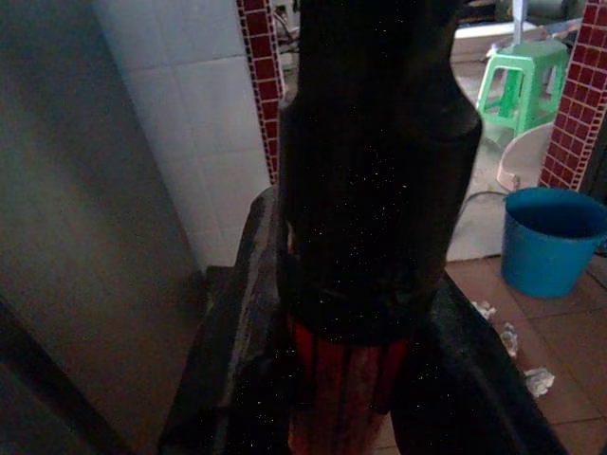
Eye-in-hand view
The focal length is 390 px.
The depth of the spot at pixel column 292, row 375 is 65 mm.
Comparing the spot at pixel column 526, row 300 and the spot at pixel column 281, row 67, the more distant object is the spot at pixel column 526, row 300.
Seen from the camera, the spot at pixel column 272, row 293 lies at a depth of 63 mm.
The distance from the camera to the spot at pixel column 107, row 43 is 900 mm.
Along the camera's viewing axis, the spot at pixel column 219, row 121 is 1011 mm out.
